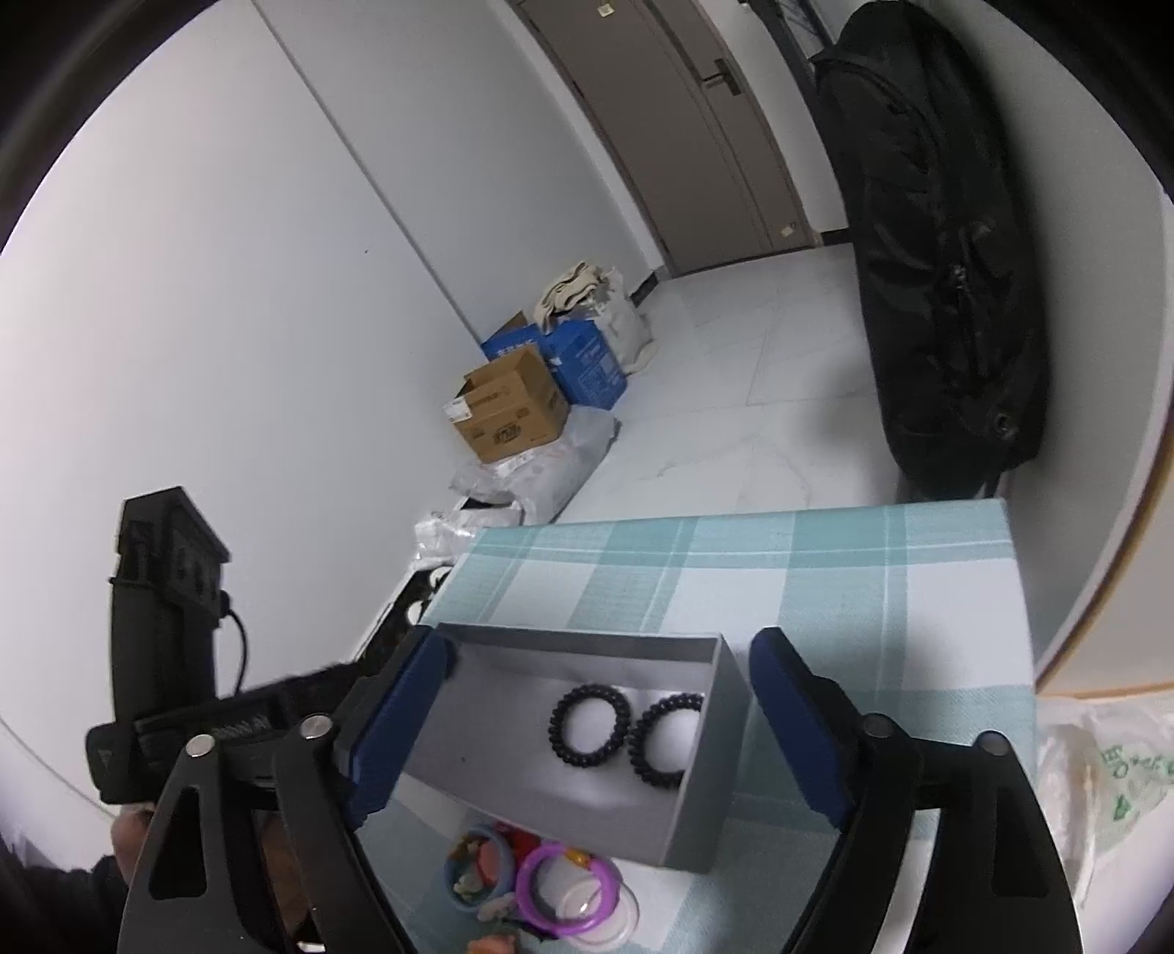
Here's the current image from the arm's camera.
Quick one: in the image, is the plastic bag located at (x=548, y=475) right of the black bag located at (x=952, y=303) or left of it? left
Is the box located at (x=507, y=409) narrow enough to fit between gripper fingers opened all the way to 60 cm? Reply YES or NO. YES
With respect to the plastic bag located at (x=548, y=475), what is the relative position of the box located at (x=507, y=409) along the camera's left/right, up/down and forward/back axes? 11.1 cm left; 17.4 cm up; 1.1 cm forward
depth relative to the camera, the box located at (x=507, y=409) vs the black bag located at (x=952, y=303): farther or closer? farther
